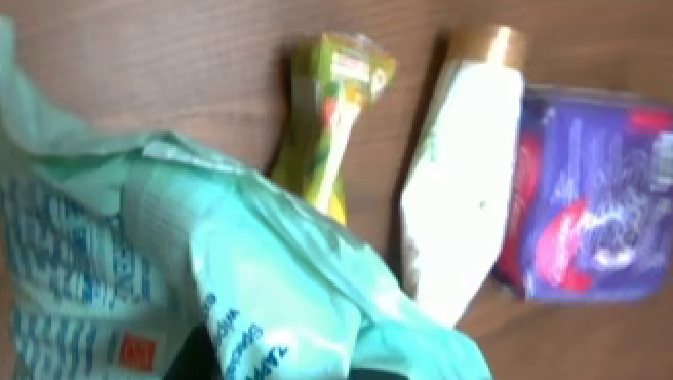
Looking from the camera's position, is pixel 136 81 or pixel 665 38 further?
pixel 665 38

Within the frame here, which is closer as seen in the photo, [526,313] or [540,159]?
[540,159]

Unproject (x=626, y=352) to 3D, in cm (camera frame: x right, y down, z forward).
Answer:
(21.7, 12.1, 54.1)

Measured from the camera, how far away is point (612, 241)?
44.4 cm

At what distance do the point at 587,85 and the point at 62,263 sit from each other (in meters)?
0.46

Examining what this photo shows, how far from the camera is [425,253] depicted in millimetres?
421

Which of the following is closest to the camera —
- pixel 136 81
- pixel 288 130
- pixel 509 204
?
pixel 136 81

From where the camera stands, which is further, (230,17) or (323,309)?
(230,17)

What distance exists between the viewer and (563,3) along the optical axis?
19.03 inches

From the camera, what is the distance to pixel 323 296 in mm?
84

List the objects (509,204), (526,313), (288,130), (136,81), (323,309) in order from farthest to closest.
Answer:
(526,313)
(509,204)
(288,130)
(136,81)
(323,309)

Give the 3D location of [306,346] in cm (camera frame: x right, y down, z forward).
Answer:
(-0.4, 1.8, 8.0)

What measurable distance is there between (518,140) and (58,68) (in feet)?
0.93

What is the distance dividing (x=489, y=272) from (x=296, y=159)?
0.15 m

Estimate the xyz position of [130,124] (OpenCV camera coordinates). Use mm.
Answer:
(-120, -38, 376)

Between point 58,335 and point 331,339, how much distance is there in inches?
2.34

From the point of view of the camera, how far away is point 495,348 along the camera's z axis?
49.3cm

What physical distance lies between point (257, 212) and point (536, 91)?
381 mm

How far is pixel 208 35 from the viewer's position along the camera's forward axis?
15.24 inches

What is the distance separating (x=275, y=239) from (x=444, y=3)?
390 mm

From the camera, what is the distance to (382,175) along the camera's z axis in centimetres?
44.3

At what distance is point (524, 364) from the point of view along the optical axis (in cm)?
50.5

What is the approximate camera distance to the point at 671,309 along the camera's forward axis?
1.819 ft
